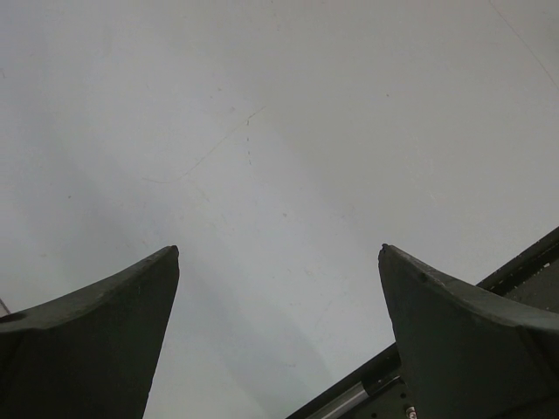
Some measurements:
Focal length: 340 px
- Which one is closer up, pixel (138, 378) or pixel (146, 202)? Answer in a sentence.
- It's pixel (138, 378).
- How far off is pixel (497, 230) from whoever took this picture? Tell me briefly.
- Close to 38.6 cm.
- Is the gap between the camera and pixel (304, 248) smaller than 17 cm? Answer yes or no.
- No
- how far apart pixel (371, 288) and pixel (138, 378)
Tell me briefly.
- Somewhere around 32.2 cm.
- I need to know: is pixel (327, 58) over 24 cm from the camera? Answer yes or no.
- Yes
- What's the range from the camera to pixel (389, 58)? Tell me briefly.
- Depth: 38.5 cm.
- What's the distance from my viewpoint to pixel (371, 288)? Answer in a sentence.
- It's 39.1 cm away.
